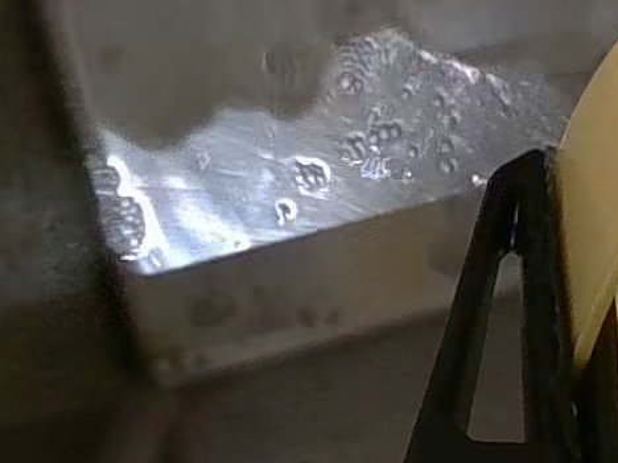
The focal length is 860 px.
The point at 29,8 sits 390 mm from the camera.
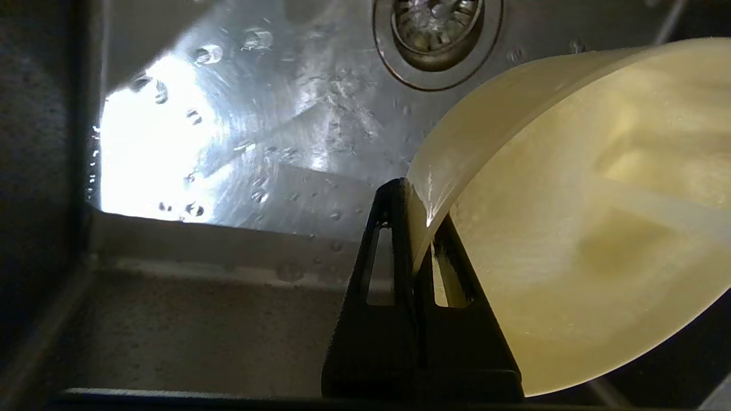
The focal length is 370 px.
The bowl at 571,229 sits 162 mm from the camera.
